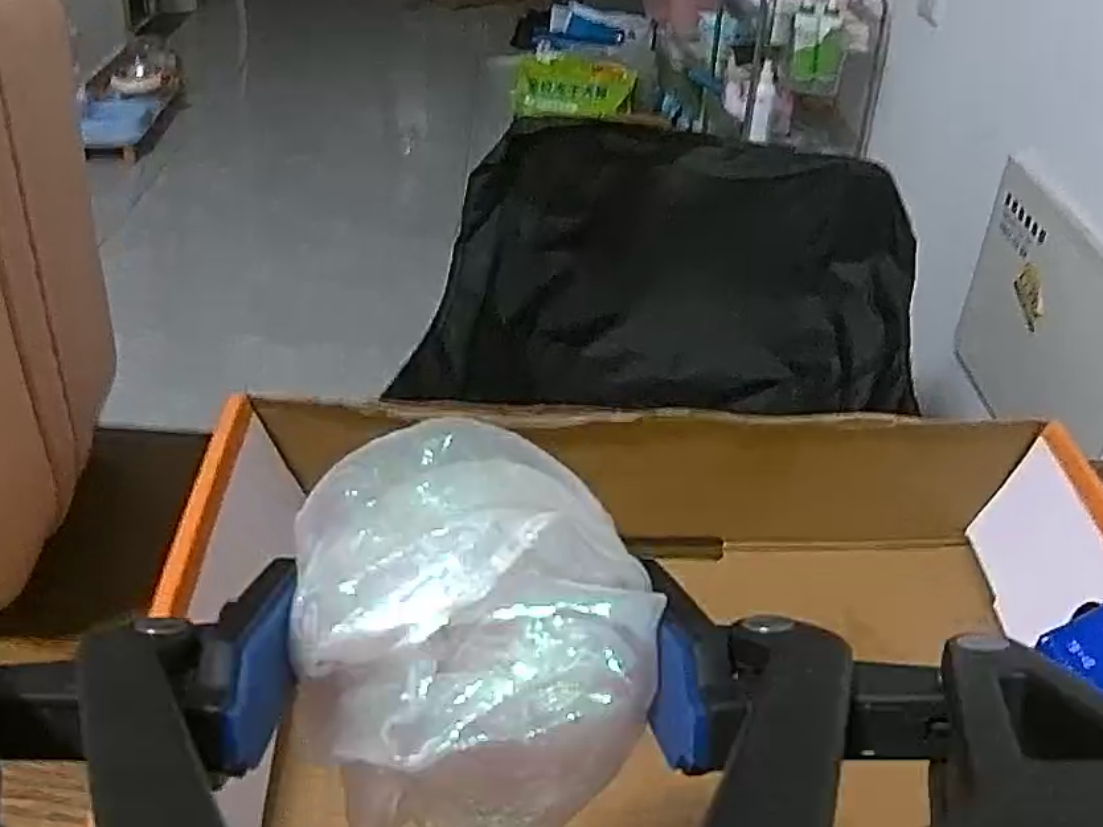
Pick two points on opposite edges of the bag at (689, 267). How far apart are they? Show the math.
Actual size ~ 49.7 cm
Opposite edges: (452, 259), (915, 276)
Size in the image = sqrt((915 - 452)**2 + (276 - 259)**2) = 463 px
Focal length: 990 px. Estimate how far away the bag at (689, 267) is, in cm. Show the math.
Depth = focal length * actual size / size in the image = 990 * 49.7 / 463 = 106.3 cm
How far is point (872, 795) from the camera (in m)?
0.28
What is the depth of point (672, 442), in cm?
36.1
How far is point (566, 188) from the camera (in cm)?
106.8
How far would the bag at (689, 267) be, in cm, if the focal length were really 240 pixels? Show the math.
Depth = focal length * actual size / size in the image = 240 * 49.7 / 463 = 25.8 cm
